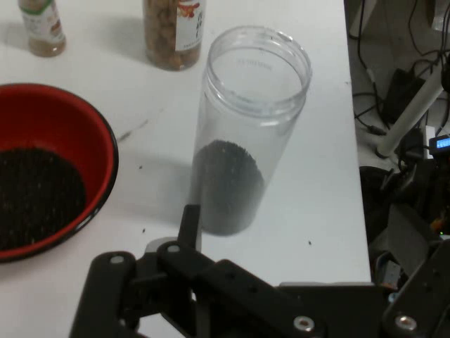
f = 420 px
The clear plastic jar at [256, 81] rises 17.5 centimeters from the tabletop.
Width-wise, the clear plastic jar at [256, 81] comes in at 5.9 centimeters.
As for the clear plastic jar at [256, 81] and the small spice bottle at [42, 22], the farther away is the small spice bottle.
